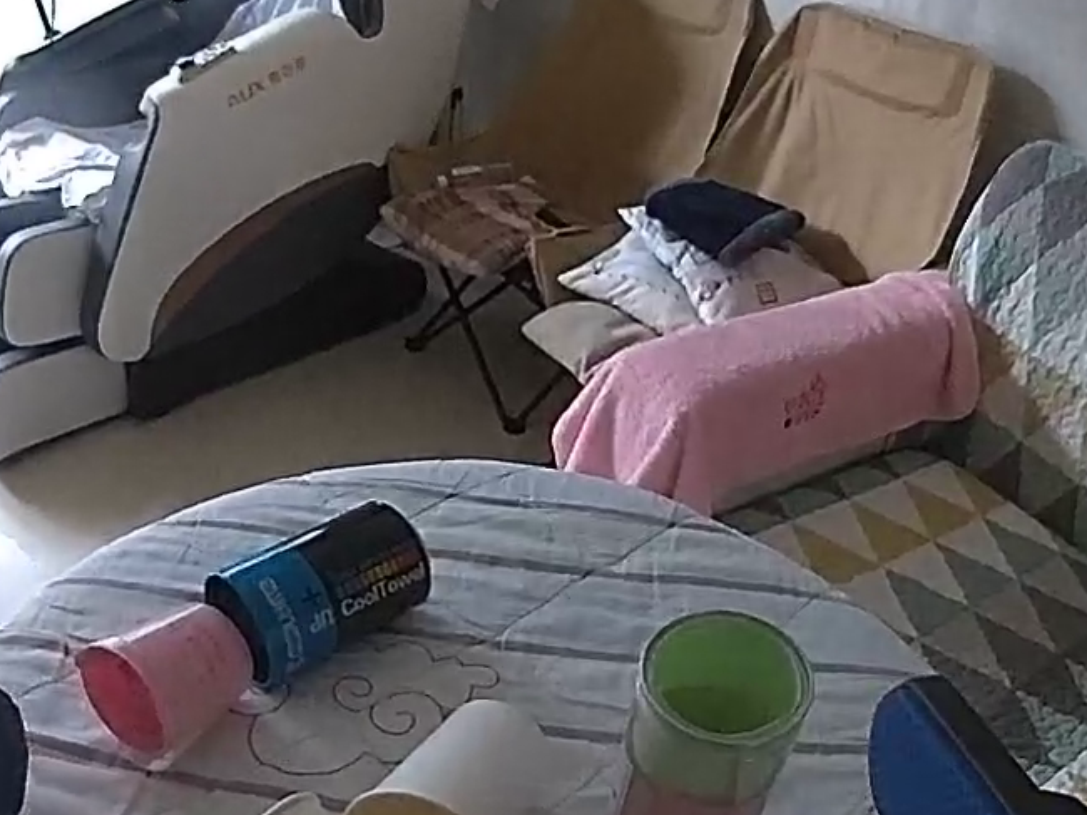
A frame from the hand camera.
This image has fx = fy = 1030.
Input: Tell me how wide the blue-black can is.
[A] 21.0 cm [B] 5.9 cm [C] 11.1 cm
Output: [B] 5.9 cm
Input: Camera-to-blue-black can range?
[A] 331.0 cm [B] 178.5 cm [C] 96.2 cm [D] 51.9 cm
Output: [D] 51.9 cm
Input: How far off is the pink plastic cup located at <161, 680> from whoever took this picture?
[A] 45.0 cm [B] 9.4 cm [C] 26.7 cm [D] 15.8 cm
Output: [A] 45.0 cm
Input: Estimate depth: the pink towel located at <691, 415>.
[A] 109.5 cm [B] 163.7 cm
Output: [A] 109.5 cm
